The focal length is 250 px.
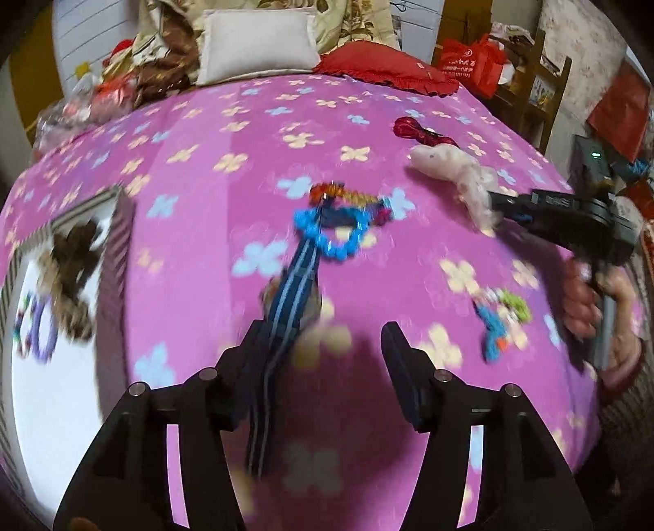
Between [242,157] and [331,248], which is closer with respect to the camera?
[331,248]

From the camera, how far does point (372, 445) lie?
121 mm

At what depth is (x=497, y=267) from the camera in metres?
0.202

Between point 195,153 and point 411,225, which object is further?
point 195,153

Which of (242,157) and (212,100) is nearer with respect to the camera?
(242,157)

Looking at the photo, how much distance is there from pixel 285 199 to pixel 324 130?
0.161 m

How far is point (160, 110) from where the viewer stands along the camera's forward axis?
391 millimetres

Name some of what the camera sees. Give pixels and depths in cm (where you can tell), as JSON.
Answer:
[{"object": "bedspread", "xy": [196, 229], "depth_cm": 20.4}, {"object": "white box", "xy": [61, 327]}, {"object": "blue bead bracelet", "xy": [331, 237]}, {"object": "red cushion", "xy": [384, 70], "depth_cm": 49.6}, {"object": "blue striped watch strap", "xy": [286, 311], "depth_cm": 14.4}]

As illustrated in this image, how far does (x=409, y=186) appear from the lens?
256 mm

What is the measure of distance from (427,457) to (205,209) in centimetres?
24.5

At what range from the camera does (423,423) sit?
0.060 m

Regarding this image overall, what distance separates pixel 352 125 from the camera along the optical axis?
1.092ft

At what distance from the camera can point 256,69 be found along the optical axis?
596mm

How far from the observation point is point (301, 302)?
0.151 meters

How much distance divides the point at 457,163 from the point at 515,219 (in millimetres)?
93

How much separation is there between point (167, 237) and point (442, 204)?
0.910 feet

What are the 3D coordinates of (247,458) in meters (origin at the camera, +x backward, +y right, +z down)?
(-0.110, -0.044, 0.112)

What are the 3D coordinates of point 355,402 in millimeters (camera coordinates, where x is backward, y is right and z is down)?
(-137, 20, 83)
